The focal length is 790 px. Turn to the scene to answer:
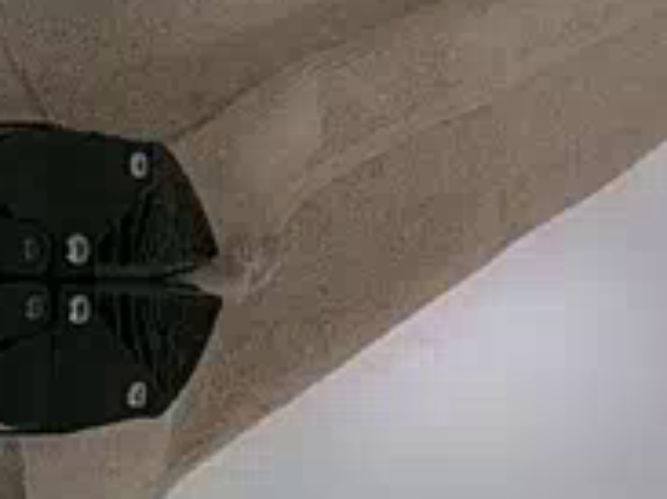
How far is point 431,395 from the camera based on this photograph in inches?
13.67

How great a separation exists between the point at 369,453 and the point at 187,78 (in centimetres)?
16.9

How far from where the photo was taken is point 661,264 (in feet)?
1.395

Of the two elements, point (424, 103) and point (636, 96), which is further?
point (636, 96)

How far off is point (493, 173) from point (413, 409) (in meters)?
0.108

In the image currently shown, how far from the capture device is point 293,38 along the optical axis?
274mm

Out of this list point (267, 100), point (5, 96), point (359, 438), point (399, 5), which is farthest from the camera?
point (359, 438)

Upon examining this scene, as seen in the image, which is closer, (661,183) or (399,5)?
(399,5)

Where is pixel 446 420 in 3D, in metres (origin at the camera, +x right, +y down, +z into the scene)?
(0.052, 0.078, 0.355)

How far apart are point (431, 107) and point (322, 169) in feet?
0.173

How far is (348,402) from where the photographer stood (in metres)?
0.321

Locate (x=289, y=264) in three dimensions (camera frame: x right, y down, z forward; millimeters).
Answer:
(-14, 5, 285)

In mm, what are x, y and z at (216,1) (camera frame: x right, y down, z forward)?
(-35, -76, 257)

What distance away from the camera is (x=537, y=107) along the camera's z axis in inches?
13.05

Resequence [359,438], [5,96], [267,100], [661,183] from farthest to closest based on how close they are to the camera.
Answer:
1. [661,183]
2. [359,438]
3. [267,100]
4. [5,96]

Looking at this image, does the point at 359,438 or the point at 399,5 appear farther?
the point at 359,438

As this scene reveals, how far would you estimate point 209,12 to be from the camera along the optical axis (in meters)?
0.257

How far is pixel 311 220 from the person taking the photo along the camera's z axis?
28.8 centimetres

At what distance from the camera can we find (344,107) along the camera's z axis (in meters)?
0.281

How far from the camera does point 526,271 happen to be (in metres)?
0.364

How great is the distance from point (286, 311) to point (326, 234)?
1.21 inches

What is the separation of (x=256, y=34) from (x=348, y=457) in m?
0.169

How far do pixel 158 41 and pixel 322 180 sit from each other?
0.226ft
